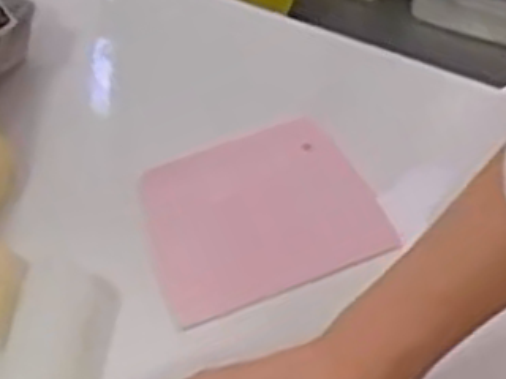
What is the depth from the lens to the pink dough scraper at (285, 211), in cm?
60.5
